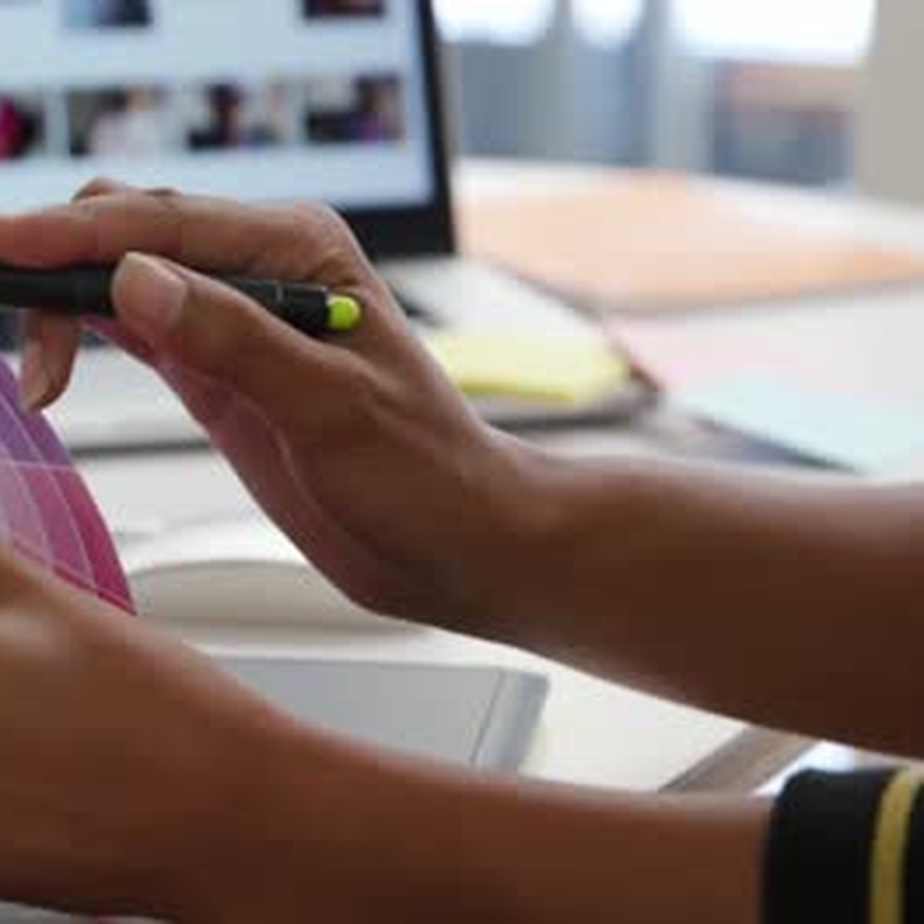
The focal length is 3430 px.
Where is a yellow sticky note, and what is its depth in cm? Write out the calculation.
Position in the image: (530, 365)
Opposite edges: (432, 351), (628, 376)
Apparent size = sqrt((628 - 432)^2 + (376 - 351)^2) = 198 px
Actual size ≈ 6.8 cm
Depth = focal length * actual size / apparent size = 3430 * 6.8 / 198 = 117.8 cm
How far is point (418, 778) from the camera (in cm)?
72.2
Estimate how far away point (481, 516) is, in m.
0.876
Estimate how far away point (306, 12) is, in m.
1.302
